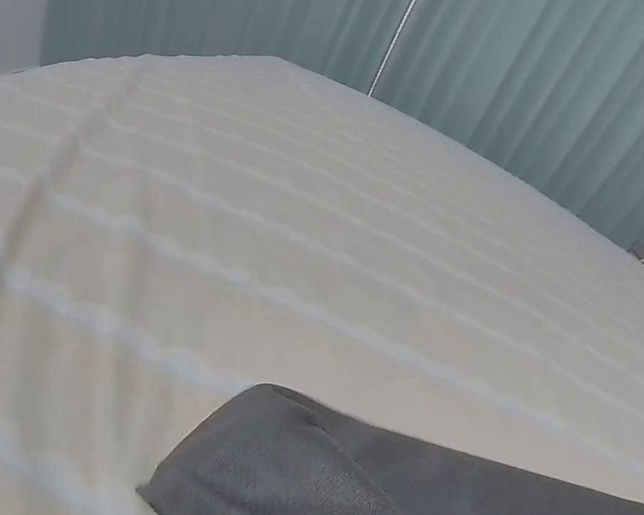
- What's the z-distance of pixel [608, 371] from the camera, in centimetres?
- 33.2 cm.
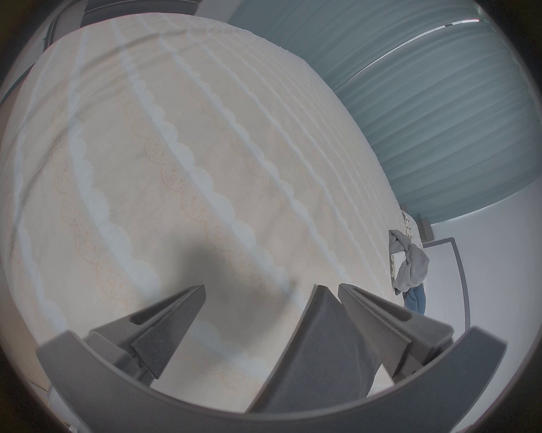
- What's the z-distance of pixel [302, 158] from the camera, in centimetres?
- 21.2 cm.
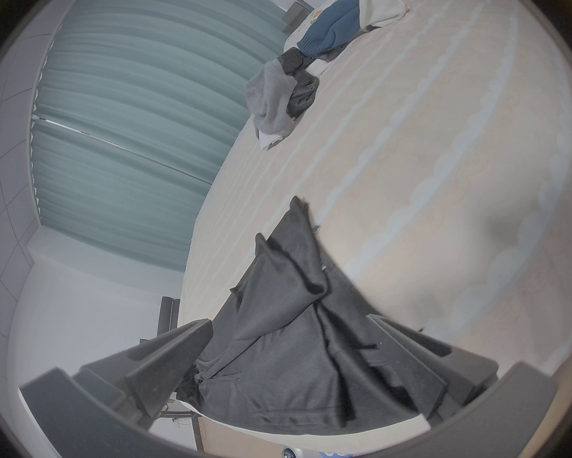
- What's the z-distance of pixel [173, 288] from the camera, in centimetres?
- 211.0 cm.
